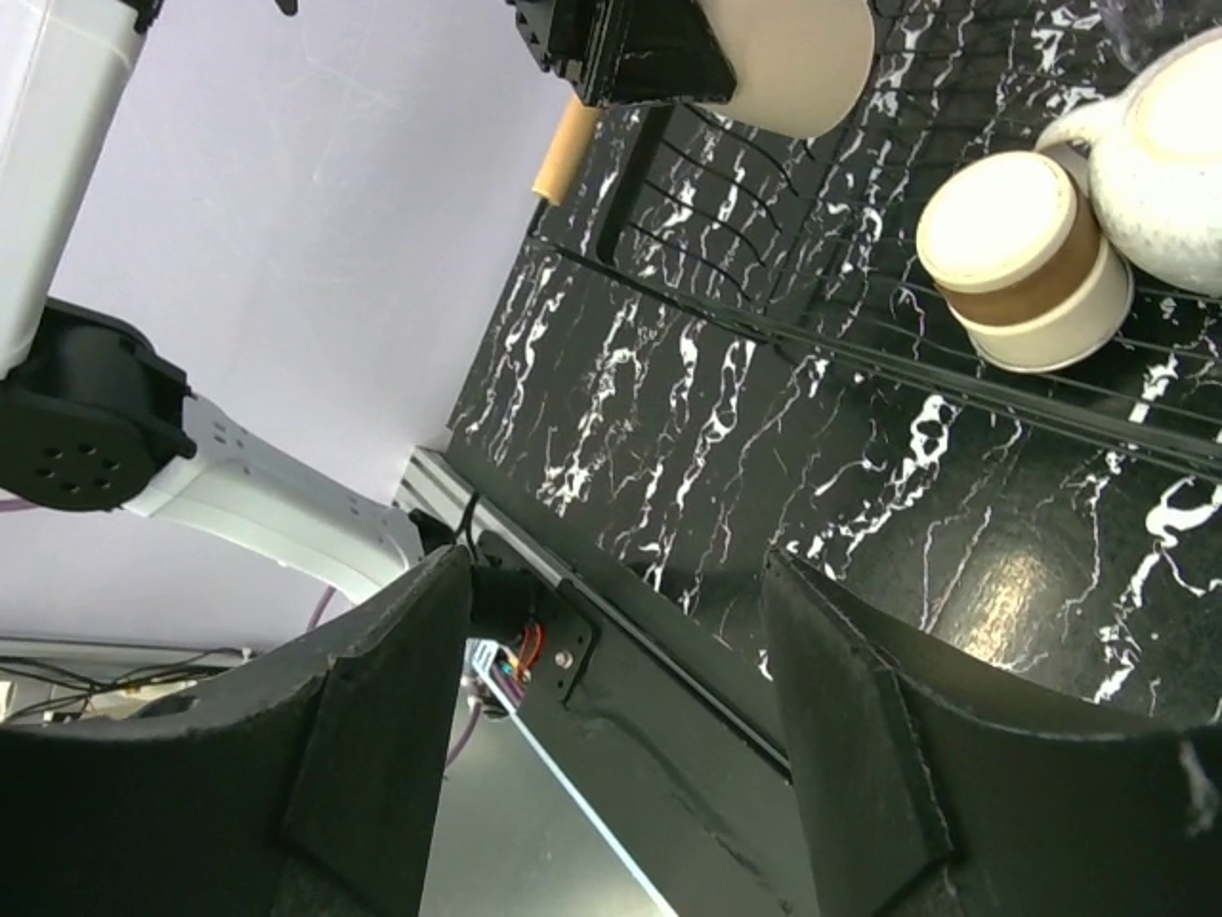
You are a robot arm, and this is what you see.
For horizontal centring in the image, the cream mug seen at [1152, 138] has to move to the left.
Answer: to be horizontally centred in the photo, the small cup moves left.
